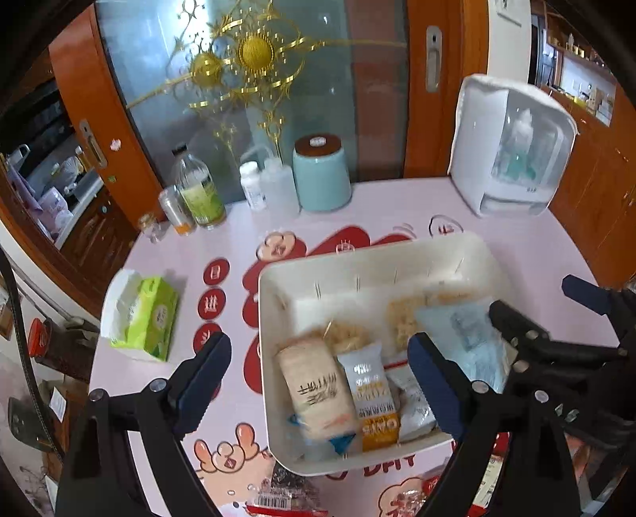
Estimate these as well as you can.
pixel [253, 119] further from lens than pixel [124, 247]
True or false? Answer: false
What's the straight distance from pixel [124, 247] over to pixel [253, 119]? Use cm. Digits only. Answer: 133.7
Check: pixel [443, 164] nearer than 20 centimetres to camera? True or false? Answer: false
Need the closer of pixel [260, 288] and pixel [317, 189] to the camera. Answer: pixel [260, 288]
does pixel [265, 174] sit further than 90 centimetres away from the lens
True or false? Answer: false
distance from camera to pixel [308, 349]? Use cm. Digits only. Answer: 27.9
